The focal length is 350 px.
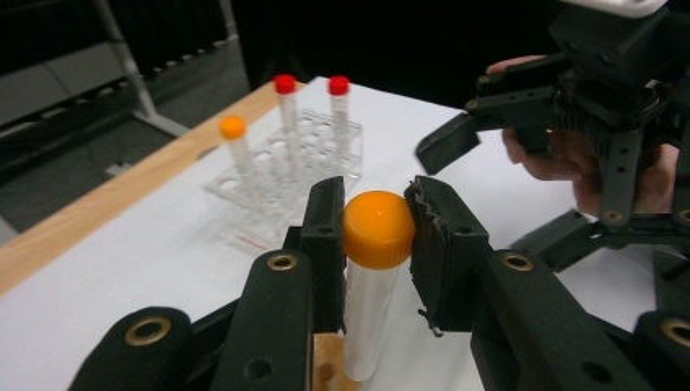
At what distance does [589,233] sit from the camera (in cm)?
15.1

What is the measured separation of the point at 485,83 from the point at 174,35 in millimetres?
2420

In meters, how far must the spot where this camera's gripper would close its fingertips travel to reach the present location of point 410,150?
0.36

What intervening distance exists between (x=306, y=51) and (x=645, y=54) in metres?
1.32

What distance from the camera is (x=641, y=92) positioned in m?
0.16

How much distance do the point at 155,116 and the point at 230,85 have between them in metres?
0.47

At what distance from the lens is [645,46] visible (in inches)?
5.71

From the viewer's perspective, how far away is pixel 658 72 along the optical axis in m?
0.15

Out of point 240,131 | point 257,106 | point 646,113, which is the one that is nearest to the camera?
point 646,113

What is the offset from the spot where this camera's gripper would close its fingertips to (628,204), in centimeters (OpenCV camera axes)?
(10.9, -0.4, 3.3)

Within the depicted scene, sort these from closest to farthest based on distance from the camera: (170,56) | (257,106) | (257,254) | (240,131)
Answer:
1. (240,131)
2. (257,254)
3. (257,106)
4. (170,56)

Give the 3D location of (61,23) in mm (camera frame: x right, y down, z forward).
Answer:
(-1307, -792, 1615)

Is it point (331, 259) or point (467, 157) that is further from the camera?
point (467, 157)

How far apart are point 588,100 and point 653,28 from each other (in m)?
0.04

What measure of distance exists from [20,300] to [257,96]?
437 mm

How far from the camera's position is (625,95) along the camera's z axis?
0.16m

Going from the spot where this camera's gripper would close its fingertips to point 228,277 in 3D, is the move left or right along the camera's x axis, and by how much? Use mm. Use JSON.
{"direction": "left", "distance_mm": 117}

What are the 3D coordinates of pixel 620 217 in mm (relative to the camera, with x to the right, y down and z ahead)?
(115, 9, 146)

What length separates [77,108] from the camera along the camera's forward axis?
185.9cm

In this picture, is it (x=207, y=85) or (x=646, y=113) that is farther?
(x=207, y=85)

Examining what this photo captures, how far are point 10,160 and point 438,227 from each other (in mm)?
2062

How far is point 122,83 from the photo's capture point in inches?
78.47

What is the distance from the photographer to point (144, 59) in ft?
6.75

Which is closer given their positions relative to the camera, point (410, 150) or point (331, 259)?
point (331, 259)

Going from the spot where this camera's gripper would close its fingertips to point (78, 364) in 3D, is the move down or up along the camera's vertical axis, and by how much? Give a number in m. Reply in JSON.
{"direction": "down", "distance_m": 0.123}

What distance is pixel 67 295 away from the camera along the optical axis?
31.6cm

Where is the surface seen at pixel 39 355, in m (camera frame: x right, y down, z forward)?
(-0.241, 0.126, 0.277)
